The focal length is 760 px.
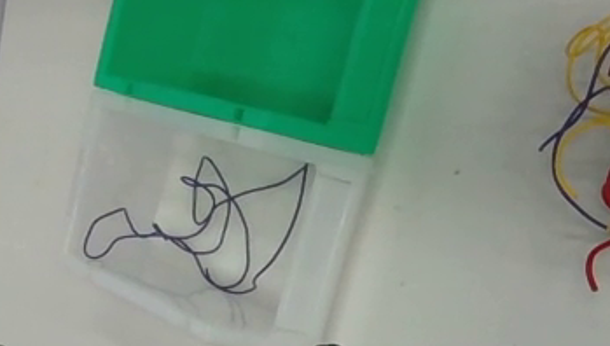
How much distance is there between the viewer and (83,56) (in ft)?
1.995

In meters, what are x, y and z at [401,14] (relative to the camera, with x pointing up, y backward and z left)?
(0.082, -0.424, -0.048)

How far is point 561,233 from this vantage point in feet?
1.311

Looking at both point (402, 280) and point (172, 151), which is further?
point (172, 151)

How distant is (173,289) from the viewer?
1.731ft

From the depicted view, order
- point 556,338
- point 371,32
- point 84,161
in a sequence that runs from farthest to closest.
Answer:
1. point 84,161
2. point 371,32
3. point 556,338

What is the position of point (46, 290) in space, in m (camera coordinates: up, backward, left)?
(-0.098, -0.605, 0.217)

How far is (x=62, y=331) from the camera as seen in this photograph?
589 mm

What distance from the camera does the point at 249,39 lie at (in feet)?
1.681

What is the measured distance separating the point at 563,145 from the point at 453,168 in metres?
0.056

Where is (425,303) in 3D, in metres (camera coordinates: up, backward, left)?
(-0.073, -0.432, -0.065)

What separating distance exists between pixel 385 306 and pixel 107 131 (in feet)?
0.678

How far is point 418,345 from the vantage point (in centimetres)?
43.1

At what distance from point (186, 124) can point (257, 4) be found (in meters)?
0.113

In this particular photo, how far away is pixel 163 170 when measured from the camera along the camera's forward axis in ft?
1.776

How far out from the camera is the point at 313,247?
0.429 metres

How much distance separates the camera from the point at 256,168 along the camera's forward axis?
1.639ft

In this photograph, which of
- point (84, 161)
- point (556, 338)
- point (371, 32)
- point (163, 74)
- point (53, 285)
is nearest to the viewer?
point (556, 338)

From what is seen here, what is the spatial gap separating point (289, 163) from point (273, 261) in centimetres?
6.3

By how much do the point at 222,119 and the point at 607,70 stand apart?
189 mm

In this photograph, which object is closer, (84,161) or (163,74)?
(84,161)

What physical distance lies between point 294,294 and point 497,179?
4.83 inches

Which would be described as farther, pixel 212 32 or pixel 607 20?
pixel 212 32
